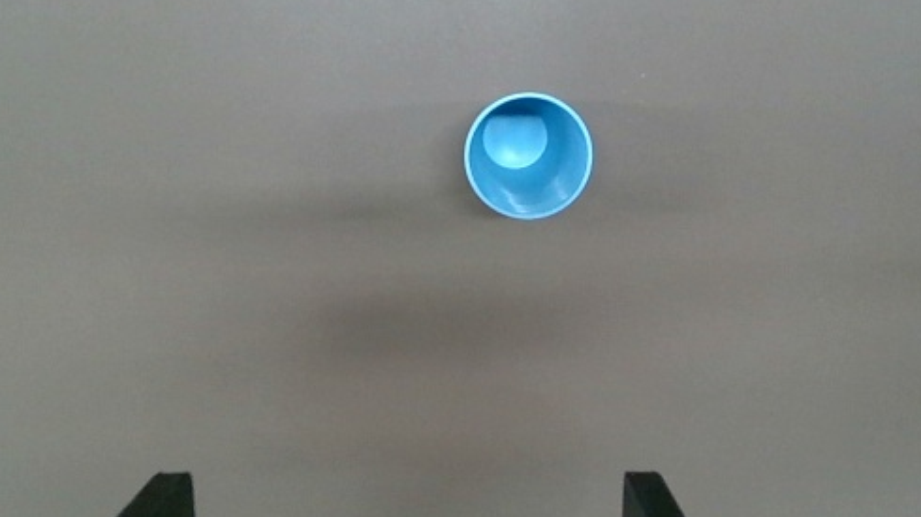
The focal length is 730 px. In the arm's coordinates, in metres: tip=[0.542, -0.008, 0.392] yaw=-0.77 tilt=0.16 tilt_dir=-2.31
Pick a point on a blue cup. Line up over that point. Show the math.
Blue cup: pixel (529, 149)
Where the gripper would land: (439, 168)
Offset right in the image ≈ 0.065 m
Offset up in the image ≈ 0.015 m
Image right, in the arm's axes = (cos(yaw), sin(yaw)) = (cos(-0.77), sin(-0.77)) = (0.718, -0.696)
Image up, in the arm's axes = (-sin(yaw), cos(yaw)) = (0.696, 0.718)
Move = offset right × image right + offset up × image up = 0.065 × (0.718, -0.696) + 0.015 × (0.696, 0.718) = (0.057, -0.034) m
Target = tip + move = (0.542, -0.008) + (0.057, -0.034) = (0.599, -0.042) m
Distance to move = √(0.057² + (-0.034)²) = 0.066 m
Lined up before the move (within 0.02 m)? 0.066 ≥ 0.02, so no
